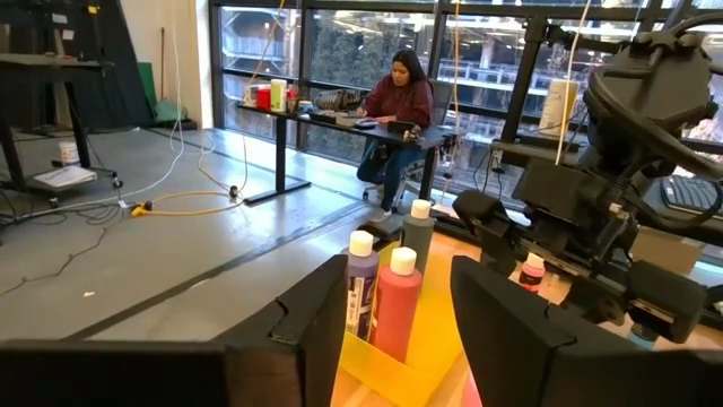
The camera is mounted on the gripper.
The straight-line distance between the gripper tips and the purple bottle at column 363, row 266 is 32.3 centimeters.
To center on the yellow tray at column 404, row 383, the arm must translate right.
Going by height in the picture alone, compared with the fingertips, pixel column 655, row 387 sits lower.
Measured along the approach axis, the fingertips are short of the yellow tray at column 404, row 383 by 21.1 centimeters.
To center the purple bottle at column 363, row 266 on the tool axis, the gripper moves 1.3 centimeters left and 15.6 centimeters down.
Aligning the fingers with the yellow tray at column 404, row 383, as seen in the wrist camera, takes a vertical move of 26.1 centimeters down.
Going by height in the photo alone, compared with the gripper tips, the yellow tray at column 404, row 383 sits lower.
